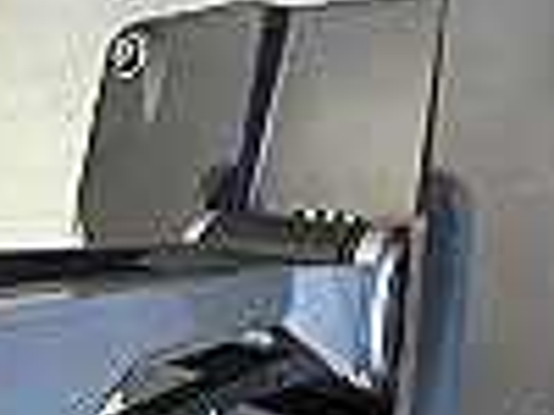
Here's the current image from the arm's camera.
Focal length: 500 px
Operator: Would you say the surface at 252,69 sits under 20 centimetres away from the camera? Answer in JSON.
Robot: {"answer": false}
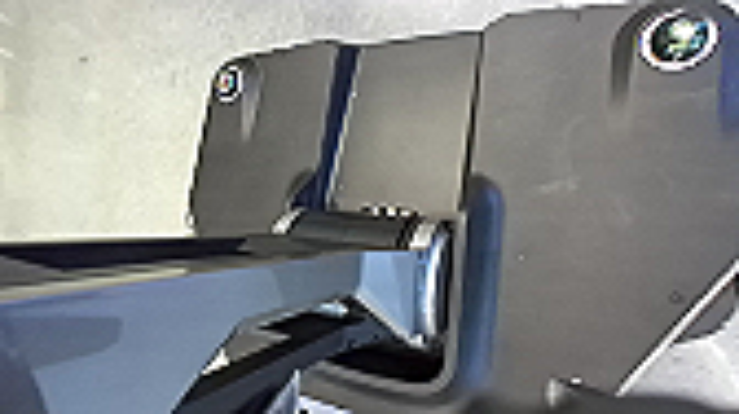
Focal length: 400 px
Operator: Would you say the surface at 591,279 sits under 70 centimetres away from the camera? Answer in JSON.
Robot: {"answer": true}
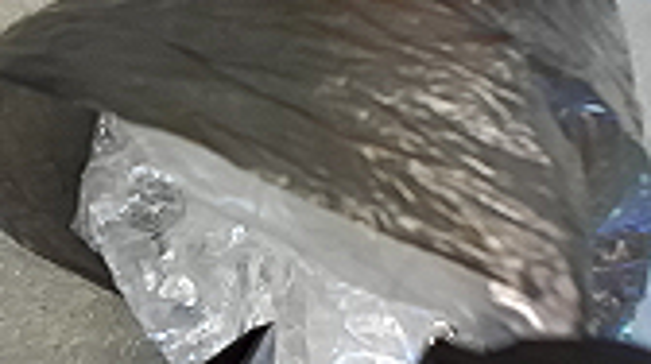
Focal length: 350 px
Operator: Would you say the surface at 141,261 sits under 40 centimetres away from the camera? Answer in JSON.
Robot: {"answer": true}
